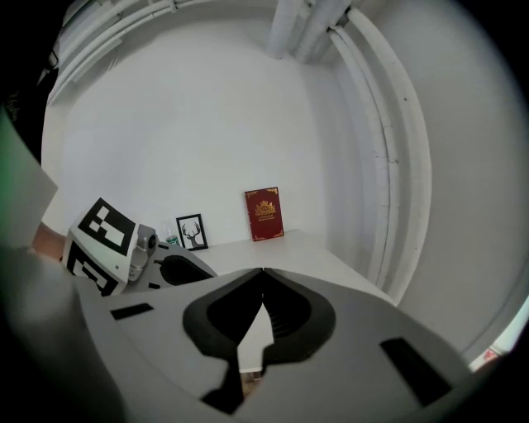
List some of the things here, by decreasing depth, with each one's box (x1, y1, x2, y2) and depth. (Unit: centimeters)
- dark red book: [245, 187, 284, 241]; 66.2 cm
- clear glass bottle: [162, 219, 180, 246]; 53.2 cm

